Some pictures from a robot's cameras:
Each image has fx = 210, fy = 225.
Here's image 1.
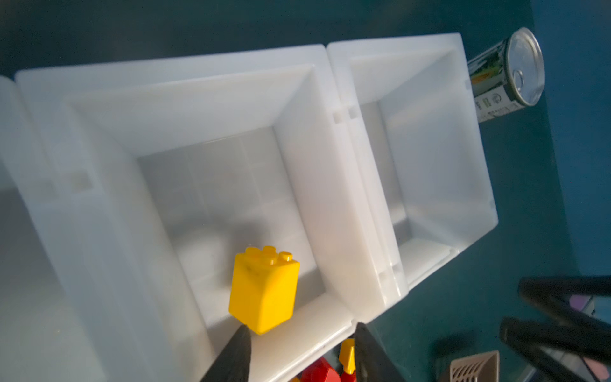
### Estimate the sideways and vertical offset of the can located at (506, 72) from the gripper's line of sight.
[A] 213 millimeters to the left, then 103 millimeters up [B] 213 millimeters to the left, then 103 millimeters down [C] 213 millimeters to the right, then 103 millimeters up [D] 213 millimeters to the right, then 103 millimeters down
[C]

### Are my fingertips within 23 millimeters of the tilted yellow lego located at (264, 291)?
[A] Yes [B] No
[B]

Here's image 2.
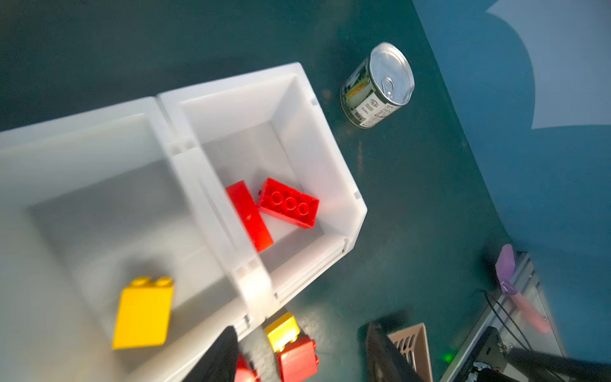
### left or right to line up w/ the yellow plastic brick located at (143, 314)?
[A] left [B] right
[A]

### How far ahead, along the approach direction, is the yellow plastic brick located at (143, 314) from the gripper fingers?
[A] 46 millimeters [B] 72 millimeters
[A]

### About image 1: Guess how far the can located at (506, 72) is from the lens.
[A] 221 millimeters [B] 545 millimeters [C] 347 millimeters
[A]

